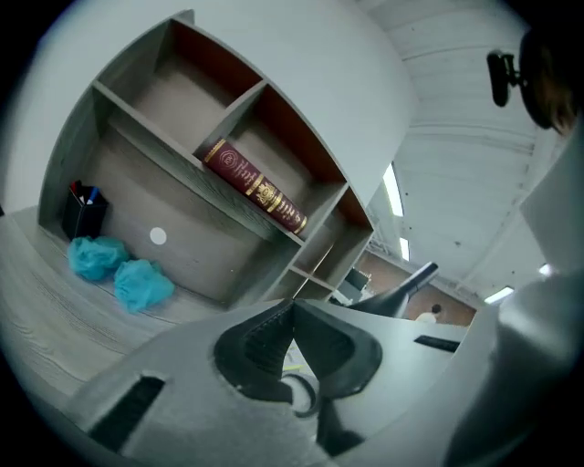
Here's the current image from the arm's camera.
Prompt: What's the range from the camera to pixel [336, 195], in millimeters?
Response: 348 millimeters

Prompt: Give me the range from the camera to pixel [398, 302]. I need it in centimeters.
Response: 24.9 centimeters

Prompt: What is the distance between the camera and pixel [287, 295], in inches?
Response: 21.9 inches

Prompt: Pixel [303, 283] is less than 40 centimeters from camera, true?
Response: Nope

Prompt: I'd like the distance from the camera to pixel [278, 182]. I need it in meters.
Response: 0.398 meters

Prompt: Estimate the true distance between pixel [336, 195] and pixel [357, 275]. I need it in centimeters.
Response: 240.7 centimeters

